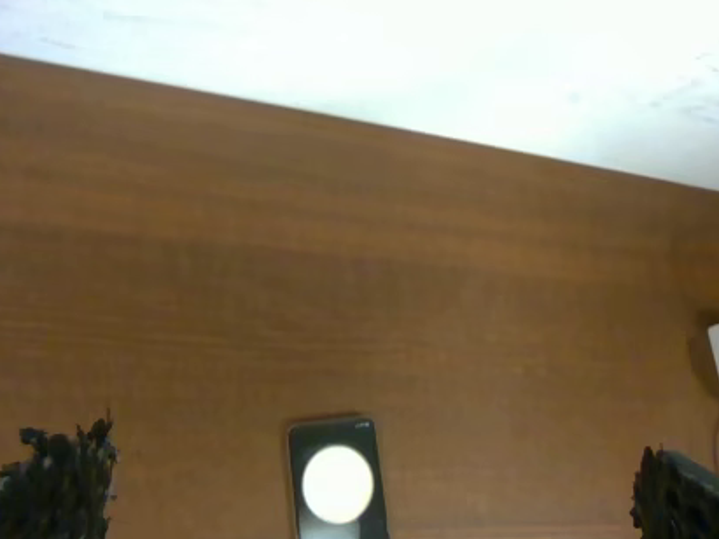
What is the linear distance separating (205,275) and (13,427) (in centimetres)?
16.9

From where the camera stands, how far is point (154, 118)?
1.663 feet

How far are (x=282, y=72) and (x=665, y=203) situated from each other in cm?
49.5

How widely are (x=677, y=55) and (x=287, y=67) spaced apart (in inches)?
13.88

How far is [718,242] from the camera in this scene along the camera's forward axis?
0.70m

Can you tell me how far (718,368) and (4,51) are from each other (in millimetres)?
768

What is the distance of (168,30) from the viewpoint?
0.47 metres

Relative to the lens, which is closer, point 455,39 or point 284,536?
point 284,536

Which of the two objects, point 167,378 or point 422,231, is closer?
point 167,378

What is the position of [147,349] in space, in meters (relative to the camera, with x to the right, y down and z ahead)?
(-0.159, 0.060, 0.434)

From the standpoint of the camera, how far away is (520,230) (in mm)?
598

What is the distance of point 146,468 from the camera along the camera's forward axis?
15.88 inches

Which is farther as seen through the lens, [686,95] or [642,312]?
[642,312]

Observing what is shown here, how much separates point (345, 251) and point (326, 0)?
0.679 ft

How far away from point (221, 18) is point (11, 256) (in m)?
0.24

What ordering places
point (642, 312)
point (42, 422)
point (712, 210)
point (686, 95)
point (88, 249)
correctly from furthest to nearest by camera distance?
point (712, 210), point (642, 312), point (686, 95), point (88, 249), point (42, 422)

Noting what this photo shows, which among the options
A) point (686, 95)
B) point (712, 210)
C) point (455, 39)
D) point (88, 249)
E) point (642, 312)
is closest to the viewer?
point (88, 249)

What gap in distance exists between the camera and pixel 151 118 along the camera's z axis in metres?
0.51

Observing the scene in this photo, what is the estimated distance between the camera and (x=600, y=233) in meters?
0.64

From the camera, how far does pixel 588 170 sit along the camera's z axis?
0.67 m

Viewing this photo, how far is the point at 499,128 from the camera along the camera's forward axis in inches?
23.58

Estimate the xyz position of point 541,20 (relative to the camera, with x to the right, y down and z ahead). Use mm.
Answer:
(150, -206, 462)

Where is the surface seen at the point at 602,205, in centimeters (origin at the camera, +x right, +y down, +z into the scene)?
(28.6, -7.5, 65.4)
